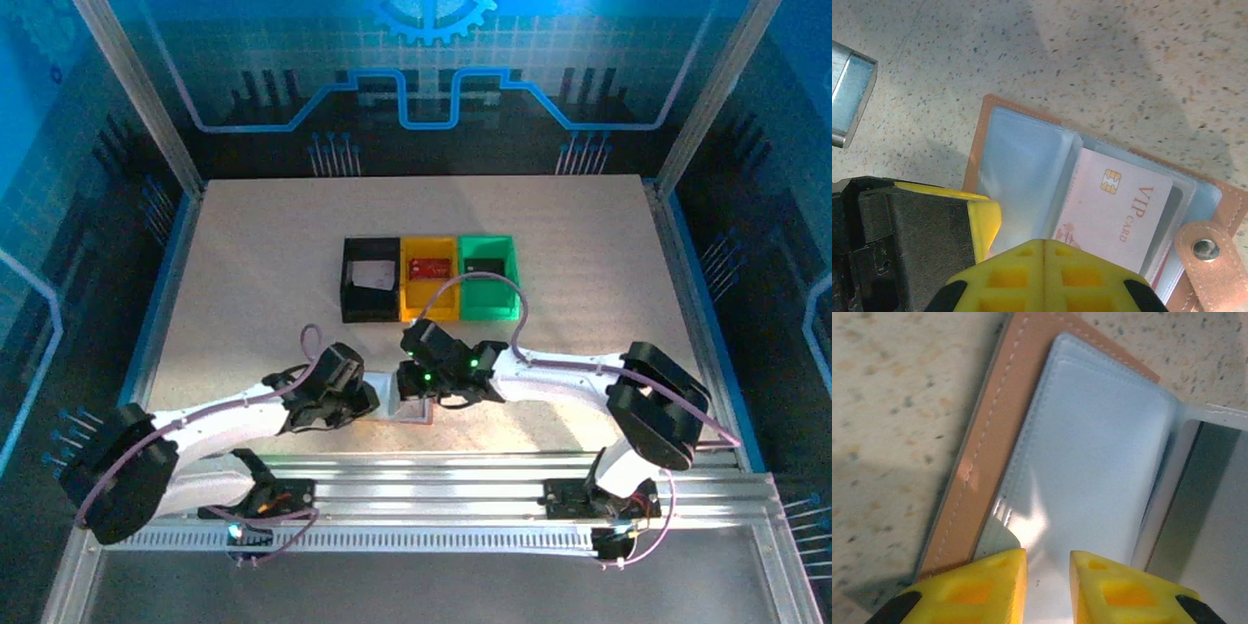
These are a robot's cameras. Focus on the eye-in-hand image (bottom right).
farther item, the surface at (1117, 337) vs the surface at (1132, 516) - The surface at (1132, 516)
the card holder at (992, 448) distance to camera - 78 millimeters
the surface at (1012, 573) range from camera - 73 millimeters
sensor-to-surface at (1094, 427) distance - 90 millimeters
measured depth of the surface at (1178, 449) - 113 millimeters
